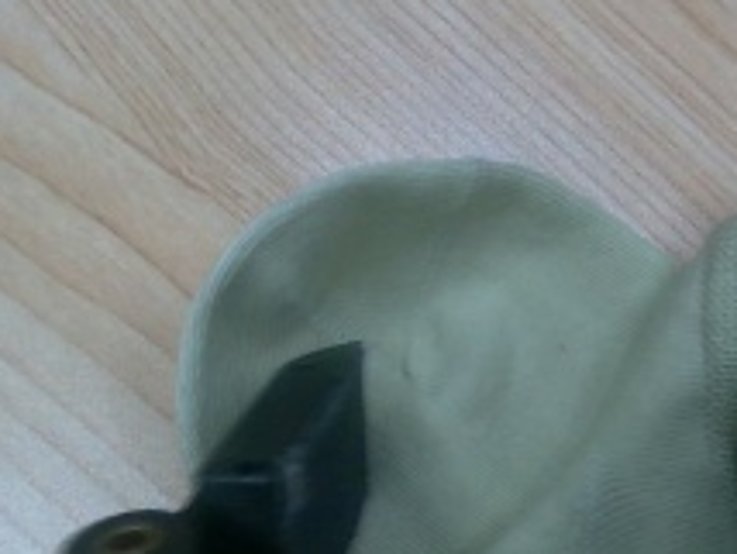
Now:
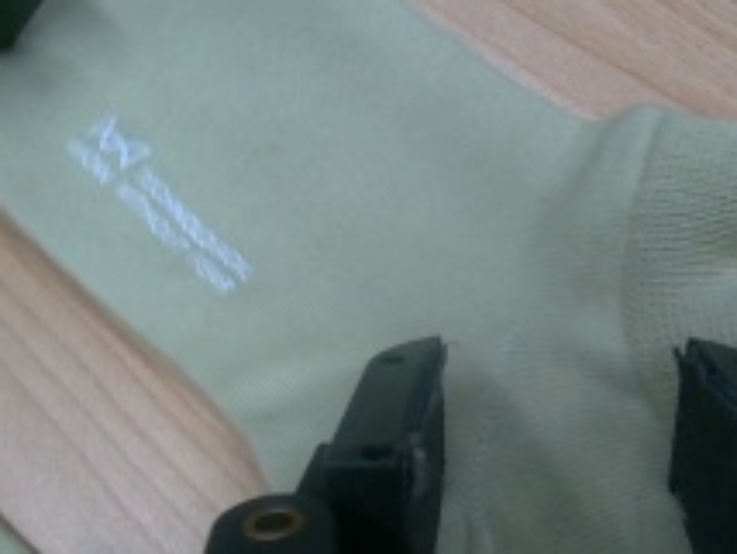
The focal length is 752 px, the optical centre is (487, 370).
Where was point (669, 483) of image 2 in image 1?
moved
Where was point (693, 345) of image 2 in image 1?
on the gripper
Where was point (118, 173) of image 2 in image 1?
out of view
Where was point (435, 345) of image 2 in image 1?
on the gripper
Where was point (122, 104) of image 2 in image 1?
out of view
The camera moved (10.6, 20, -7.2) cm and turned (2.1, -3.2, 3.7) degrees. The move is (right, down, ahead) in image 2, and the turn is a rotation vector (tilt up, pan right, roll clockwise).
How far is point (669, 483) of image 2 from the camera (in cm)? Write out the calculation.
Match in image 1: it moved, so can't triangulate
Depth by eye ≈ 9.4 cm
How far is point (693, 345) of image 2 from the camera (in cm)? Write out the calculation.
Match in image 1: it moves with the camera, so can't triangulate
Depth by eye ≈ 9.3 cm
